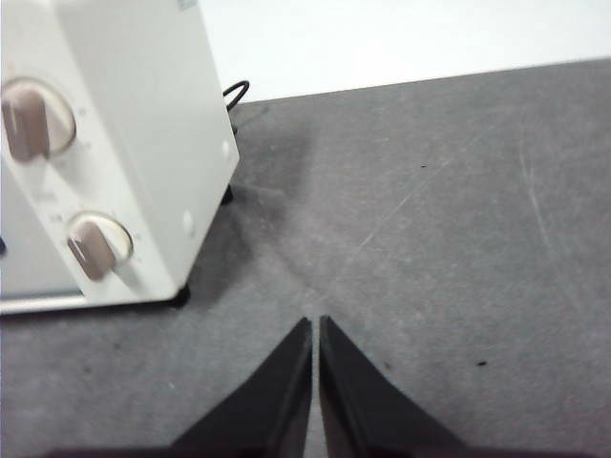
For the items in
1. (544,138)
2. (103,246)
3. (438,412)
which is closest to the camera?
(438,412)

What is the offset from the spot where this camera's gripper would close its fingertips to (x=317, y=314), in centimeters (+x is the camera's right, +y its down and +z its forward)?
(0.2, 2.8, 16.4)

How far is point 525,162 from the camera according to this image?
1.358 ft

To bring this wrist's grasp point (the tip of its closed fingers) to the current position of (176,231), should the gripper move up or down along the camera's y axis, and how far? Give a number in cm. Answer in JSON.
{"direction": "up", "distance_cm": 2.7}

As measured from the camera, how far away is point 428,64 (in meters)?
0.65

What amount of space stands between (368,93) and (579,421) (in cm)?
53.8

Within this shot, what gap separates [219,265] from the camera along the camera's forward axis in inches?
13.63

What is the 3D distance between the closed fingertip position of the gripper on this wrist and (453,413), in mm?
134

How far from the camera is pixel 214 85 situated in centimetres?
37.8

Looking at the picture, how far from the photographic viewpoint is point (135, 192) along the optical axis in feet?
0.78

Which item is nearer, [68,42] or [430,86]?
[68,42]

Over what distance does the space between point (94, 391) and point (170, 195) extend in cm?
12.8

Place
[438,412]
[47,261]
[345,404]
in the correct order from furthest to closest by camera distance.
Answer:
[47,261] > [438,412] > [345,404]

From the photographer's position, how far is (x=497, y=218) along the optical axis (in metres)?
0.35

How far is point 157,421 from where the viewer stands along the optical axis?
0.781 feet

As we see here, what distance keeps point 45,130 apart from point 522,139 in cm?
42.8

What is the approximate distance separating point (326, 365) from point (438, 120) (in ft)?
1.59

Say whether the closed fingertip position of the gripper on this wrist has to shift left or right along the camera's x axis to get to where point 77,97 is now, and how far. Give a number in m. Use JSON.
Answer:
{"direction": "left", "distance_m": 0.113}

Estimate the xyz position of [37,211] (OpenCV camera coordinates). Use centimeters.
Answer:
(-15.6, -0.9, 24.6)

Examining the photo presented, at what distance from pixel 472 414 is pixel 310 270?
15.0 centimetres

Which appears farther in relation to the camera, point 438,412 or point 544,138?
point 544,138

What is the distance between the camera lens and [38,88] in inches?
8.01

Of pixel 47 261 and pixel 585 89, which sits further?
pixel 585 89

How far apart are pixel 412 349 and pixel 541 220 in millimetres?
165

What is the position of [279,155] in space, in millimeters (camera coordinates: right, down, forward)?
(-40, -87, 511)

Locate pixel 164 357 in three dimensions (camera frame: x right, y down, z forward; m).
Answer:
(-0.094, 0.083, 0.275)

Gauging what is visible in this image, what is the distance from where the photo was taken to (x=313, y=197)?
415 millimetres
